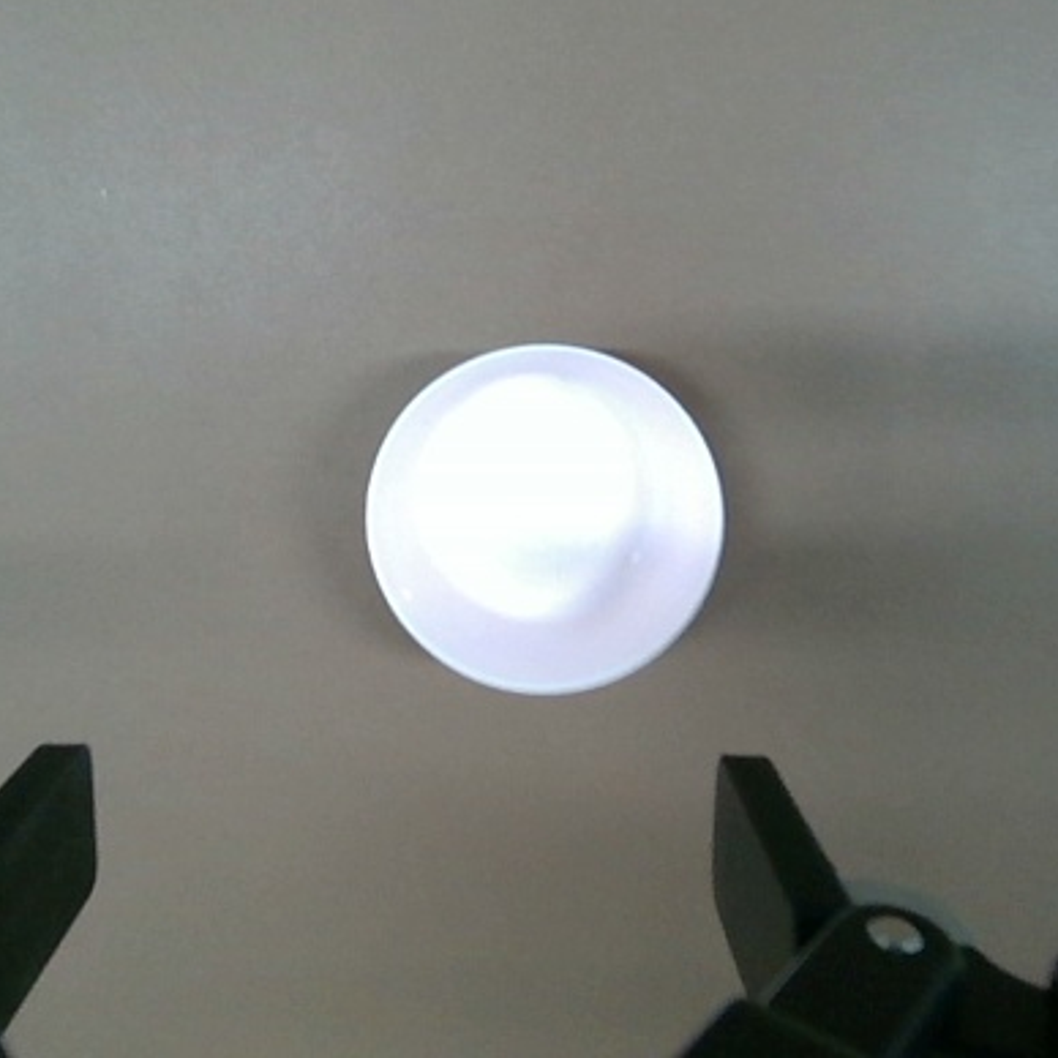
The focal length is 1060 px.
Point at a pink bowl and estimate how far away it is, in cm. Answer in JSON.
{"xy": [543, 519], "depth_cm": 39.1}
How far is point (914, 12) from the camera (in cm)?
37.4
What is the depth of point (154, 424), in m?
0.400
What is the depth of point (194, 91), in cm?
38.5
